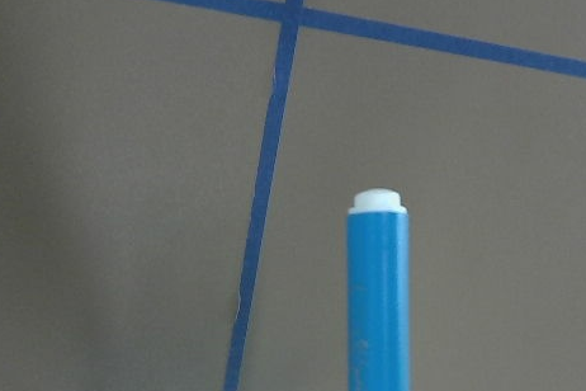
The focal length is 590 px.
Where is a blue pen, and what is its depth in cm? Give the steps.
Location: (376, 218)
Edges: (349, 365), (408, 365)
Apparent size = 408 - 349 = 59 px
Actual size: about 1.3 cm
Depth = focal length * actual size / apparent size = 590 * 1.3 / 59 = 13.0 cm
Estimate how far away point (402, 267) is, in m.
0.134
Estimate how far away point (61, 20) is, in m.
0.301
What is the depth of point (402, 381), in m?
0.132
